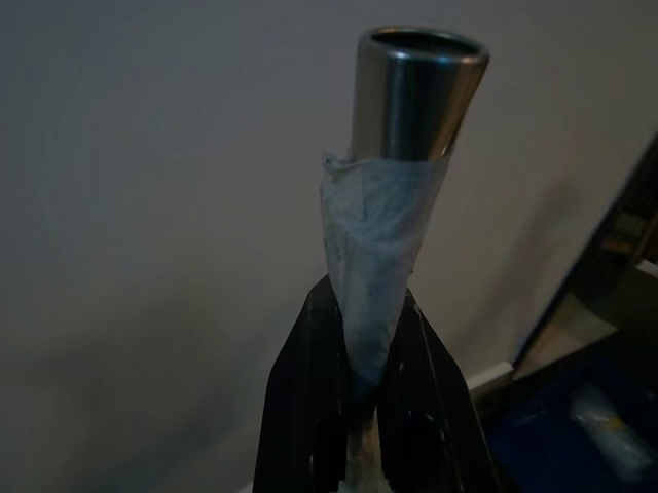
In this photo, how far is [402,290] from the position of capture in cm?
6.7

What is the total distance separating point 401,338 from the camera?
7.4cm

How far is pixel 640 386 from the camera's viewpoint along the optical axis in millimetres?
864

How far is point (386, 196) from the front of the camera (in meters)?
0.06

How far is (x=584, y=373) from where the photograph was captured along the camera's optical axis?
0.88m

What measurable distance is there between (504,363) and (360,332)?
0.94 meters

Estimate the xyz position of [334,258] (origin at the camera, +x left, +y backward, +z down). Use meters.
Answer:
(-0.001, -0.067, 0.001)

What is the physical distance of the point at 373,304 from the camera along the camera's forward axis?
6.6 centimetres

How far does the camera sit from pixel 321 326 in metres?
0.07

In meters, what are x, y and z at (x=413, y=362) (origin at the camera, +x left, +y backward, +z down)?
(-0.015, -0.070, 0.019)

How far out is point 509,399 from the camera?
0.94 m

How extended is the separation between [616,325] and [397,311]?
1.19m

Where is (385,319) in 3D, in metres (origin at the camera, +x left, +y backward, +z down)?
(-0.009, -0.068, 0.012)

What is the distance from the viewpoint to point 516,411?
87.0 cm
